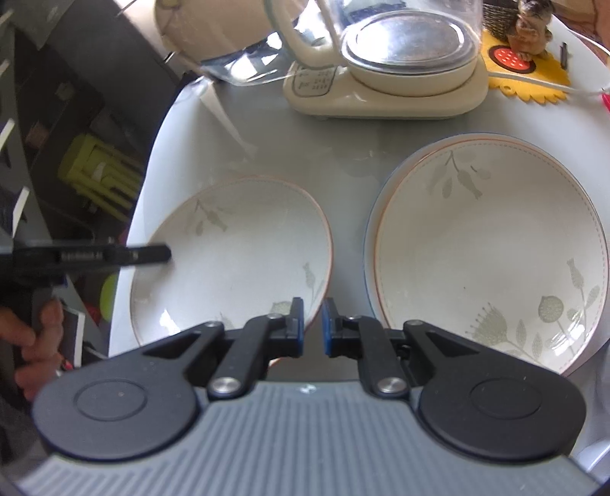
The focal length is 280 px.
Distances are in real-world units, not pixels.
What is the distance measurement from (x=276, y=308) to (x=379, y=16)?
343 millimetres

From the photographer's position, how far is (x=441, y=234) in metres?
0.191

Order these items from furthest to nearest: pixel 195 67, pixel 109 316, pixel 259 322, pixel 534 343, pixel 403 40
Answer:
1. pixel 109 316
2. pixel 195 67
3. pixel 403 40
4. pixel 534 343
5. pixel 259 322

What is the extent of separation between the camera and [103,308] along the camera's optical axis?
1.183 m

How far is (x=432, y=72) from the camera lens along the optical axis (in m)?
0.213

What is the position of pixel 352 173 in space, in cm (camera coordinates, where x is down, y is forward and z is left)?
(-6.3, 27.2, -4.3)

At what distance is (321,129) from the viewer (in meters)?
0.307

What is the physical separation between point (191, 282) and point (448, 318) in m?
0.192

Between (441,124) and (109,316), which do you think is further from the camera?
(109,316)

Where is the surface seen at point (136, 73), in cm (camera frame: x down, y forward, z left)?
(-77.7, 99.1, 82.4)

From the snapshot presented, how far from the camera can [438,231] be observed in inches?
7.55

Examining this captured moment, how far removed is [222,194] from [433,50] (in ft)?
0.811

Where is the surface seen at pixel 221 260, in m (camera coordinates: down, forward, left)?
(0.018, 0.209, 0.068)

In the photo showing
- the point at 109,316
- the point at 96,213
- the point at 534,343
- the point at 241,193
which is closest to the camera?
the point at 534,343

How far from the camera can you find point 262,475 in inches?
1.25

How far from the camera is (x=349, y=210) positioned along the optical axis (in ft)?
0.848

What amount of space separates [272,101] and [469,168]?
0.277 meters

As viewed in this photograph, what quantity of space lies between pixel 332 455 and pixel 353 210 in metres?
0.232

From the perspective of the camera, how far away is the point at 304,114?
0.325m

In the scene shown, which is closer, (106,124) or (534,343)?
(534,343)

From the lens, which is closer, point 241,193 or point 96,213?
point 241,193

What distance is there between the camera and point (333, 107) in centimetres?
27.3

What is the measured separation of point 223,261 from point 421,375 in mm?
172
